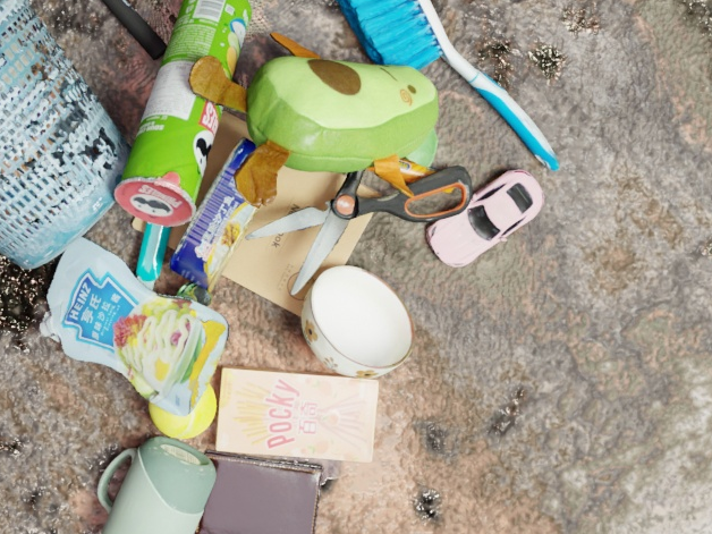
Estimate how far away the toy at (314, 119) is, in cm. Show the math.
Edges: (192, 90), (437, 91)
Actual size ≈ 21.8 cm
Apparent size = √((437 - 192)² + (91 - 90)²) = 245 px
Focal length ≈ 1040 px
Depth = focal length · actual size / apparent size = 1040 · 21.8 / 245 = 92.5 cm
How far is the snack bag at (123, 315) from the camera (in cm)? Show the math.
Edges: (50, 284), (213, 376)
Actual size ≈ 18.0 cm
Apparent size = √((213 - 50)² + (376 - 284)²) = 187 px
Depth = focal length · actual size / apparent size = 1040 · 18.0 / 187 = 100.1 cm
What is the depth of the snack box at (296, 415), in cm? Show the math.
Edges: (218, 409), (375, 421)
Actual size ≈ 15.7 cm
Apparent size = √((375 - 218)² + (421 - 409)²) = 157 px
Depth = focal length · actual size / apparent size = 1040 · 15.7 / 157 = 104.0 cm
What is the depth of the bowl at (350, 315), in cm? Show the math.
Edges: (353, 265), (353, 377)
Actual size ≈ 10.8 cm
Apparent size = 377 - 265 = 112 px
Depth = focal length · actual size / apparent size = 1040 · 10.8 / 112 = 100.3 cm
